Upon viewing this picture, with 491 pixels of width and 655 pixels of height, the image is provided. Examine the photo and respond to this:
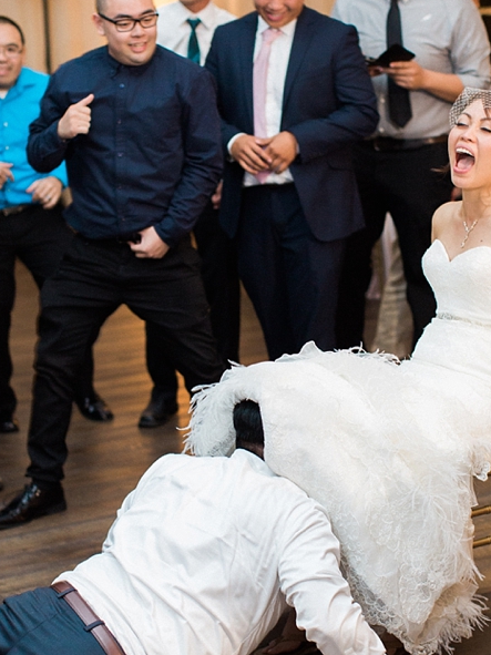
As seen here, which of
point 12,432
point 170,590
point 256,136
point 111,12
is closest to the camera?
point 170,590

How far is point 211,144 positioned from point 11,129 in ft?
4.09

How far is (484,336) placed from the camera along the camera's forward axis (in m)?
2.65

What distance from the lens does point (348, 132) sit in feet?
13.4

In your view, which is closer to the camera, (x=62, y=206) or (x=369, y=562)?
(x=369, y=562)

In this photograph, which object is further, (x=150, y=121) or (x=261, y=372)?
(x=150, y=121)

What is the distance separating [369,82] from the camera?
4.18 meters

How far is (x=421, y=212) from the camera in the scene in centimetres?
441

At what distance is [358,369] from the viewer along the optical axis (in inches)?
98.8

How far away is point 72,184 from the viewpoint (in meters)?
3.78

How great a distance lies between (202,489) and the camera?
2.24 meters

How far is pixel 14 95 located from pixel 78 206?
123 centimetres

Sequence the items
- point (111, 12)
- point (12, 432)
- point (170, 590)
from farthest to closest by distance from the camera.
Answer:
1. point (12, 432)
2. point (111, 12)
3. point (170, 590)

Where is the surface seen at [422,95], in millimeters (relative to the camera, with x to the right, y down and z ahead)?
(601, -785, 4393)

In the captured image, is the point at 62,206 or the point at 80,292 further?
the point at 62,206

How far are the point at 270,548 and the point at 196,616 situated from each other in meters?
0.17

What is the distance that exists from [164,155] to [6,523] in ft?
3.74

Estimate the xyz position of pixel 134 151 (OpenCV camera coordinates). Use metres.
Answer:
(-0.31, -0.50, 3.67)

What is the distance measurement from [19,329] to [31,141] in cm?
370

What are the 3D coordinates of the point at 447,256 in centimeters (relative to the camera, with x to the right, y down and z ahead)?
(43, -15, 275)

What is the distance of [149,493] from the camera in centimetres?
230

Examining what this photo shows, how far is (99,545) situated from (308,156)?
1.38 metres

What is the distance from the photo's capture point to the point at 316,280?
13.7ft
